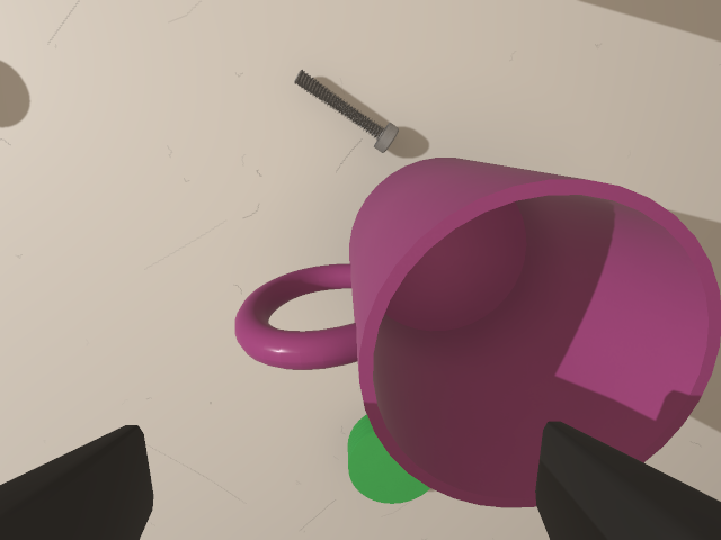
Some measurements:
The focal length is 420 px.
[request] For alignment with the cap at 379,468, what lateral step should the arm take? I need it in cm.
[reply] 1.3 cm right, roughly.
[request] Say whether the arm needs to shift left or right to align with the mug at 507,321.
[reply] Confirmed: right.
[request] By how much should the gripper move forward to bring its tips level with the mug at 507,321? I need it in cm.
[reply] Close to 10.4 cm.
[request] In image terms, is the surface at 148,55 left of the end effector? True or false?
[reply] true
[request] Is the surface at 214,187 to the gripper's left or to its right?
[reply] Hmm, left.
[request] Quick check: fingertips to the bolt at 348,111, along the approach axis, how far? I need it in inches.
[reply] That'd be 4.3 in.
